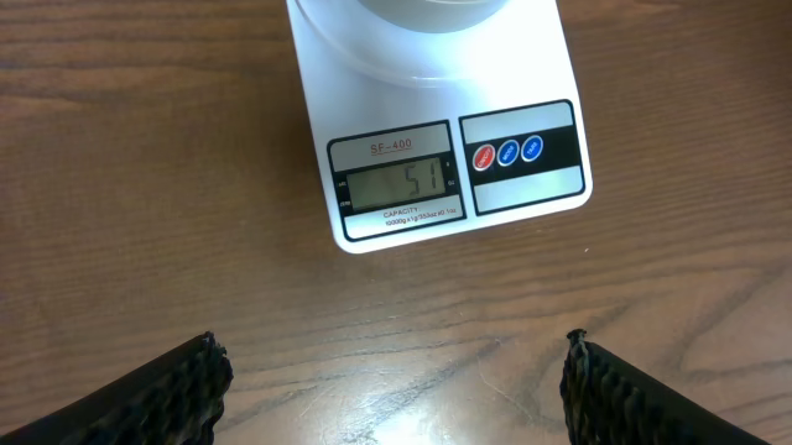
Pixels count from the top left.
Euclidean distance to the scale at (434, 187) from fingertips	13.7 cm.
